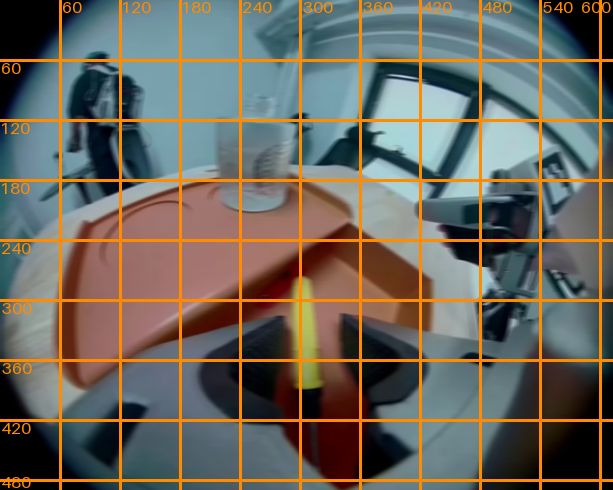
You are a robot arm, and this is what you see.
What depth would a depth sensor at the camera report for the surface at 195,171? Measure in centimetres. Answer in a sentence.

Relative to the camera, the surface at 195,171 sits at a depth of 32.0 cm.

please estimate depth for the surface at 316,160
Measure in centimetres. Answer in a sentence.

Seen from the camera, the surface at 316,160 lies at a depth of 131.9 cm.

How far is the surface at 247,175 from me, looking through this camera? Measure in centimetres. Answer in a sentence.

The surface at 247,175 is at a depth of 9.5 cm.

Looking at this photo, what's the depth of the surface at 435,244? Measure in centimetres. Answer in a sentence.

In this image, the depth of the surface at 435,244 is roughly 33.4 cm.

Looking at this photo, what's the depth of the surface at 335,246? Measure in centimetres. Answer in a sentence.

Measured from the camera, the surface at 335,246 is 18.2 cm away.

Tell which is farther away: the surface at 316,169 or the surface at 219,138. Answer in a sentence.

Depth comparison of the surface at 316,169 and the surface at 219,138: the farther is the surface at 316,169.

